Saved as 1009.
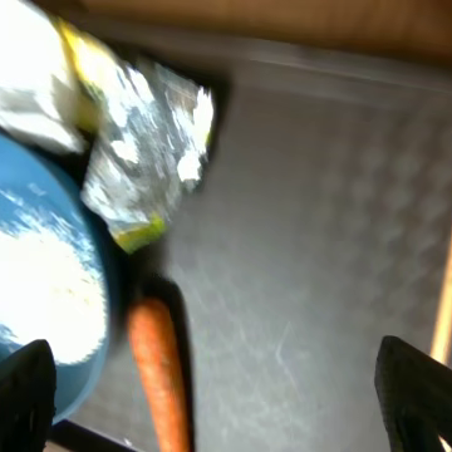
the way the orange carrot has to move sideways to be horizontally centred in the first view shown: right.
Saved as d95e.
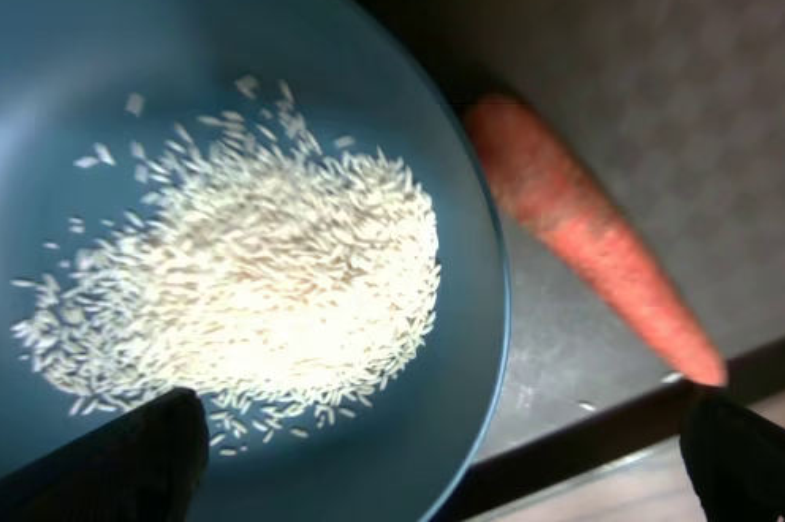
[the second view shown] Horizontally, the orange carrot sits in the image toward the right.
